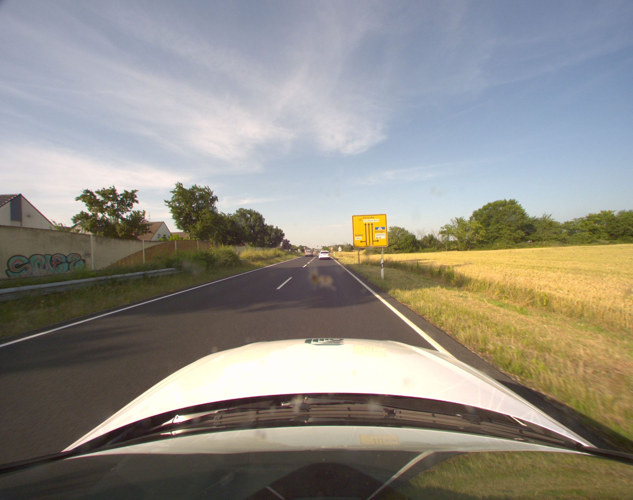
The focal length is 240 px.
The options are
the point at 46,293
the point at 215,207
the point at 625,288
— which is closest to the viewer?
the point at 46,293

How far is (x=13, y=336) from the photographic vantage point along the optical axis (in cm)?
461

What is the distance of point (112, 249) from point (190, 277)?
57.0 feet

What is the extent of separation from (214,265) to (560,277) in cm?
1974

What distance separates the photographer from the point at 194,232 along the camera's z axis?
47047 millimetres

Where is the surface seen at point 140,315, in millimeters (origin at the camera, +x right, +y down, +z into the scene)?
(-4391, 1611, 5759)

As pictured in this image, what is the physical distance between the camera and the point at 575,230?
75196mm

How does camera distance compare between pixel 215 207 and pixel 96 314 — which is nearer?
pixel 96 314

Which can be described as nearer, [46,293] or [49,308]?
[49,308]

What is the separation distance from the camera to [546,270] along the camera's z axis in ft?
48.1

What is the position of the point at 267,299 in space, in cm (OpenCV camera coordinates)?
(-168, 157, 741)

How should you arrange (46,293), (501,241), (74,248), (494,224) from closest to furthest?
1. (46,293)
2. (74,248)
3. (501,241)
4. (494,224)

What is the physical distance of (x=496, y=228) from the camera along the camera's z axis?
7246 cm

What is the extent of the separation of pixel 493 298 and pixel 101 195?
1382 inches

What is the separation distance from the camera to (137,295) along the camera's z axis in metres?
8.37

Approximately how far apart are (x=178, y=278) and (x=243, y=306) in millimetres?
6621

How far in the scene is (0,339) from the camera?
439 centimetres

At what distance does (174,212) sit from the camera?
47661mm

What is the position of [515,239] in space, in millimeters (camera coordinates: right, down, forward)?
(58686, -2646, 71372)

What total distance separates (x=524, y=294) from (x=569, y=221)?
9967cm

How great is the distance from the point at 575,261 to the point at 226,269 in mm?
28077

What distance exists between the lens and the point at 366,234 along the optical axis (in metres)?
23.9
